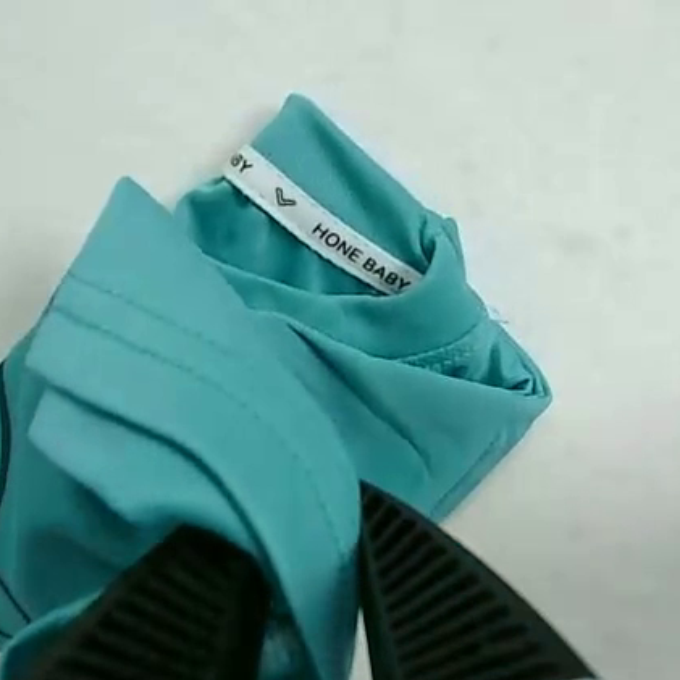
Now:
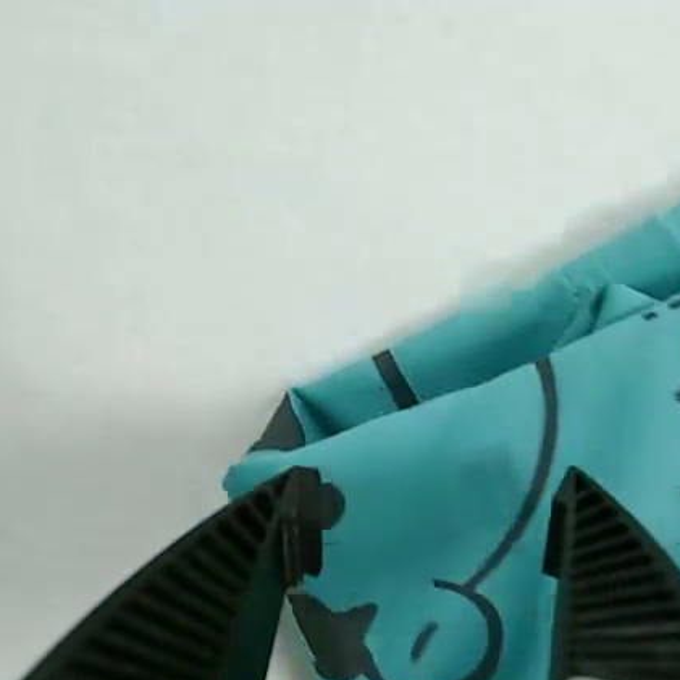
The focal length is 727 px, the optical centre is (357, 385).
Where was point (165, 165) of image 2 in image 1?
out of view
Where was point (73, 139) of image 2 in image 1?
out of view
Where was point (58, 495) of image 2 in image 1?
out of view
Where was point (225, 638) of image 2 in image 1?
on the gripper
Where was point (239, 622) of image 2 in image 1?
on the gripper
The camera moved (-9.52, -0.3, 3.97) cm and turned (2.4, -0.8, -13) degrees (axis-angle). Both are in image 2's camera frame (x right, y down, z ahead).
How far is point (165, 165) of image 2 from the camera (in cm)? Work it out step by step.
In image 1: out of view, so can't triangulate
Depth by eye ≈ 17.9 cm
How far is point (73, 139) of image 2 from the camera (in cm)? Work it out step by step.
In image 1: out of view, so can't triangulate
Depth by eye ≈ 18.0 cm
